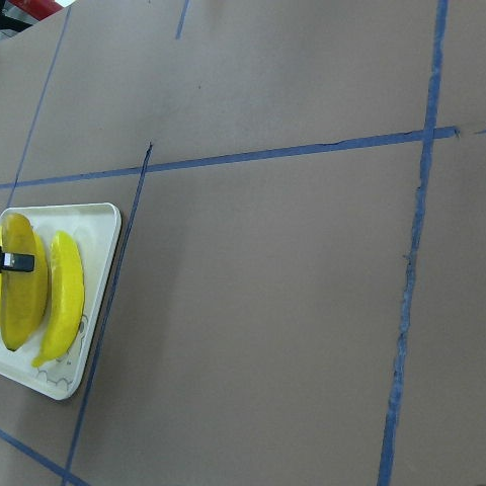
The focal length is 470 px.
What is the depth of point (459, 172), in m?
0.379
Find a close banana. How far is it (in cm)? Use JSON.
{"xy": [67, 277], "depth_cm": 63.5}
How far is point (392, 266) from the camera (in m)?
0.390
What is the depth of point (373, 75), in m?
0.457
